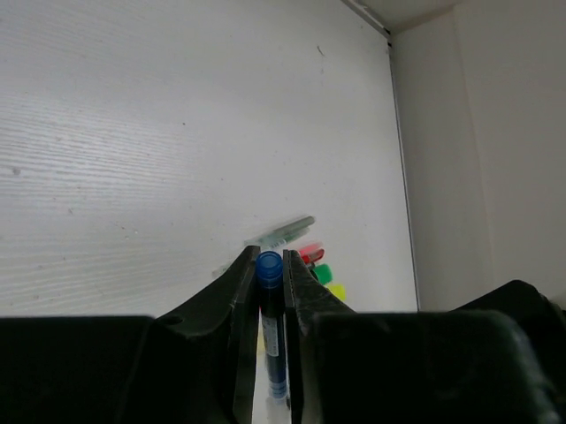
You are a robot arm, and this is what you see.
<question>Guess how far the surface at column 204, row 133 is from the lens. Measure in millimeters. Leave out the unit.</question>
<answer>346</answer>
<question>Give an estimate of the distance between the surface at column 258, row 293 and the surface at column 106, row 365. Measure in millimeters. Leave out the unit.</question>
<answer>90</answer>
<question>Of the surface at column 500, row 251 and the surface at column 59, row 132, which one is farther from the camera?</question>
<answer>surface at column 500, row 251</answer>
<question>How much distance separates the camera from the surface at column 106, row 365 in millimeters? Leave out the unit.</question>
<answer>31</answer>
